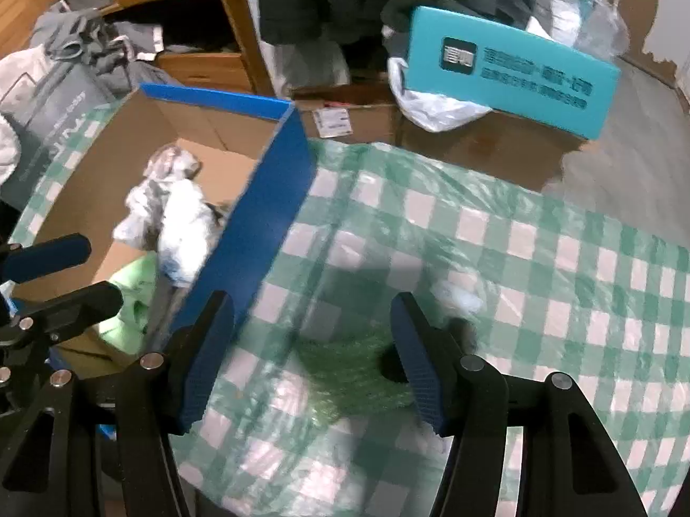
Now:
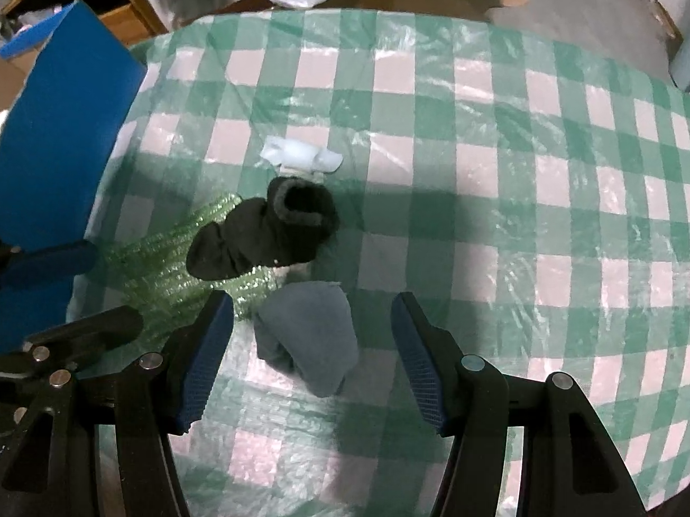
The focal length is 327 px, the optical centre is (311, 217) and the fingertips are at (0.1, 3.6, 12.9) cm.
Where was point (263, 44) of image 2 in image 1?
[433, 192]
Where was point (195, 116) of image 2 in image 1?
[378, 243]
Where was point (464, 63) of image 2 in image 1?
[564, 239]
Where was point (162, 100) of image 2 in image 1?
[348, 219]
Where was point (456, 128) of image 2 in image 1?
[551, 288]
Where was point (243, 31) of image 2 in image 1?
[417, 173]
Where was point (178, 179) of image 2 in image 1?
[363, 296]
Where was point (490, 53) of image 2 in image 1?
[581, 233]
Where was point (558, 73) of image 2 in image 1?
[619, 250]
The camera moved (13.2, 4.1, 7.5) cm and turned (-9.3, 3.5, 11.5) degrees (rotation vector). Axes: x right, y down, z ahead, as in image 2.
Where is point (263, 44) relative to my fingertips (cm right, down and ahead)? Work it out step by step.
In image 1: (433, 192)
Lens distortion: too large to triangulate
Depth: about 23.6 cm
Right of the camera: about -3.8 cm
Down from the camera: about -13.9 cm
From the fingertips = (right, down, depth) - fingertips = (-3.8, -13.9, 23.6) - (0.1, 3.6, 12.9) = (-3.9, -17.5, 10.7) cm
Between the fingers? no
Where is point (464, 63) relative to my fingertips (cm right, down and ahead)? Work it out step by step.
In image 1: (564, 239)
Lens distortion: too large to triangulate
Depth: about 20.2 cm
Right of the camera: about 11.3 cm
Down from the camera: about -11.3 cm
From the fingertips = (right, down, depth) - fingertips = (11.3, -11.3, 20.2) - (0.1, 3.6, 12.9) = (11.2, -14.9, 7.3) cm
Between the fingers? no
